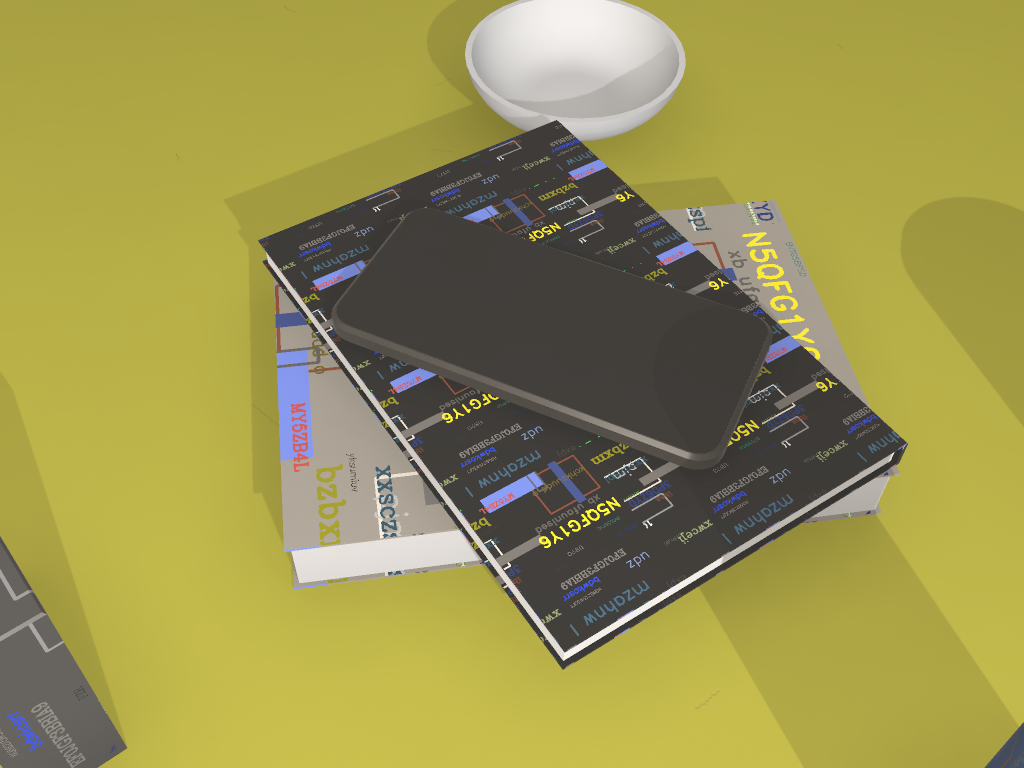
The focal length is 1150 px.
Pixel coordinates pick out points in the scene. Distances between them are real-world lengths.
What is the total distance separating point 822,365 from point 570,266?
9.8 cm

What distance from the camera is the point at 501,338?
1.337 ft

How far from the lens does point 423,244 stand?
0.44 meters

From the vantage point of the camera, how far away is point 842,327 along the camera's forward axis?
47.6 centimetres

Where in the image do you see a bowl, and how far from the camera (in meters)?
(575, 65), 0.584 meters

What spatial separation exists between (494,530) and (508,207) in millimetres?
153

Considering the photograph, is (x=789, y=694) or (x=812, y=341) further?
(x=812, y=341)

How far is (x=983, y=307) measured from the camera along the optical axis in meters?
0.48

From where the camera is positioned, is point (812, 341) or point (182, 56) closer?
point (812, 341)

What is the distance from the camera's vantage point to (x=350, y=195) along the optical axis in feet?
1.72

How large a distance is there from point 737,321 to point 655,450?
0.213 feet

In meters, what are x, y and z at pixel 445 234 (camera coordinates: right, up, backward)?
(-0.025, 0.057, -0.441)

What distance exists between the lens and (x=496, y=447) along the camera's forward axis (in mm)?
387

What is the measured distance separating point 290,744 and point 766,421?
0.620ft

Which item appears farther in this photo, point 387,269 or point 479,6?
point 479,6

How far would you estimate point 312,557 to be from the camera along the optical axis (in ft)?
1.26

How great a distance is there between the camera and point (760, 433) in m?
0.39

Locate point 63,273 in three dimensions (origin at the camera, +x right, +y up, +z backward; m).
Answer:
(-0.190, 0.047, -0.489)
